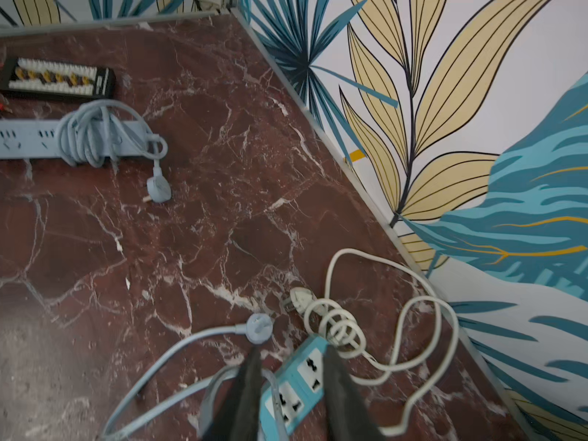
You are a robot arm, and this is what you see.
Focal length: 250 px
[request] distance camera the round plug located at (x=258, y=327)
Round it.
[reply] 33cm
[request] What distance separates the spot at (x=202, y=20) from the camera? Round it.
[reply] 56cm
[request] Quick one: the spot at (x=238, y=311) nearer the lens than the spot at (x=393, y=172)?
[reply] yes
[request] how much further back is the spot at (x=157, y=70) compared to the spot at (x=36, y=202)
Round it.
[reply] 14cm
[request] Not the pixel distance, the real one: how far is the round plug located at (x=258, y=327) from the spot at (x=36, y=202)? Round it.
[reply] 34cm
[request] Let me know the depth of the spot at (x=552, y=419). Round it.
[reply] 40cm
